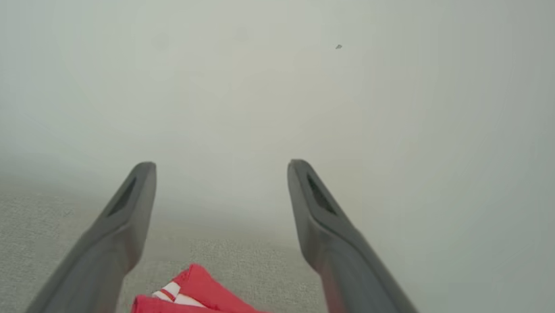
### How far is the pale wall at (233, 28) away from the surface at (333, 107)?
~150 millimeters.

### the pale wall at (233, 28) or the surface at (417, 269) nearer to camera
The pale wall at (233, 28).

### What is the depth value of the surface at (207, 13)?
~344 millimeters.

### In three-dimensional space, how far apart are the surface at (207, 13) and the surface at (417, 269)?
~501 millimeters.

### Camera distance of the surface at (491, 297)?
~639 millimeters.

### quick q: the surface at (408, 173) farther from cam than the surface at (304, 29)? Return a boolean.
True

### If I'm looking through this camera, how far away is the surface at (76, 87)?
~356 millimeters.

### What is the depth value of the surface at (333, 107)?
~413 millimeters.

